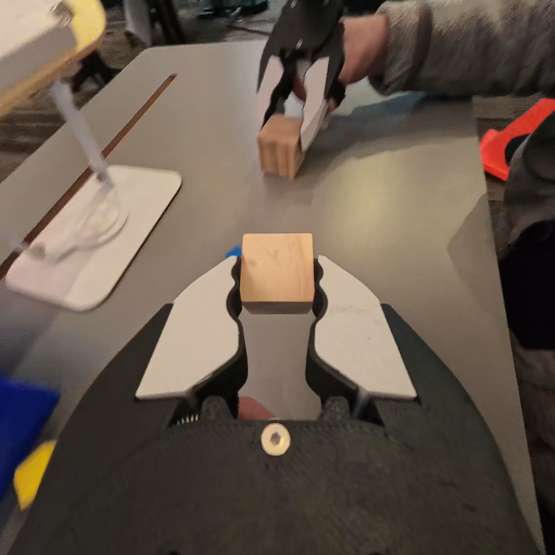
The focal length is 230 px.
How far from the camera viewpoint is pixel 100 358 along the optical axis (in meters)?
0.242

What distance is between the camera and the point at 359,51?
0.972 ft

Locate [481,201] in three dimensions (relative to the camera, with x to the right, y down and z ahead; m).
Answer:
(0.237, -0.089, 0.271)

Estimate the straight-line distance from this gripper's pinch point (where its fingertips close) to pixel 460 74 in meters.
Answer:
0.408

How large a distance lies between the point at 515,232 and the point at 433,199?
101 mm

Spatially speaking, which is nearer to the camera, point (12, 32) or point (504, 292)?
point (12, 32)

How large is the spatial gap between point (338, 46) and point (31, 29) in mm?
279

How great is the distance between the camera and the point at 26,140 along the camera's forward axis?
2149 mm

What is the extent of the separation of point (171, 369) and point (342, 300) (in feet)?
0.211

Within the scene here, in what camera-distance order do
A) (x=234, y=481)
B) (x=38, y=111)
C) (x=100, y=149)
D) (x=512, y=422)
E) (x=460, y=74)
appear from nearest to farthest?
(x=234, y=481) → (x=512, y=422) → (x=460, y=74) → (x=100, y=149) → (x=38, y=111)

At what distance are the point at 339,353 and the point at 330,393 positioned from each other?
12 millimetres

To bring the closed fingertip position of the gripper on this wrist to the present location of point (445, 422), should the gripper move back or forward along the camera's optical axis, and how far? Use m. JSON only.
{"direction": "back", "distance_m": 0.087}

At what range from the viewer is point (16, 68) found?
188 mm

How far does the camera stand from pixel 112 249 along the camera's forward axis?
0.304 m

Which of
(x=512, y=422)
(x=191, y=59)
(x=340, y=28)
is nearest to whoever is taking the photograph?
(x=512, y=422)

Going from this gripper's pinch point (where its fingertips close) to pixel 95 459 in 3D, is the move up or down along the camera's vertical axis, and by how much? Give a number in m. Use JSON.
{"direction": "down", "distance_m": 0.049}

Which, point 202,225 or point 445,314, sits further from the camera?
point 202,225

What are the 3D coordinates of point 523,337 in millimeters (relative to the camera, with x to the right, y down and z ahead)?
(241, 58, 227)

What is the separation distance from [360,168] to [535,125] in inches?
58.67

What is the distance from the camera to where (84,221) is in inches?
12.72

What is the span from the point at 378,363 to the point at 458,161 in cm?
35.8

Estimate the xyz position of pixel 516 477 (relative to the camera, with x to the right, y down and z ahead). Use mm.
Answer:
(166, 139, 162)

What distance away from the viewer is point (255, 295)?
118 mm

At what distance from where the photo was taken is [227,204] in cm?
32.1

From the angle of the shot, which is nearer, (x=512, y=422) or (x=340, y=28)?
(x=512, y=422)

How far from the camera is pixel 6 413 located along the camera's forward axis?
0.572 feet

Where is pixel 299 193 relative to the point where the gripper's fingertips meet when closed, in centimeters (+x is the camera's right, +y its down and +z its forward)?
(3.0, -10.3, 17.1)
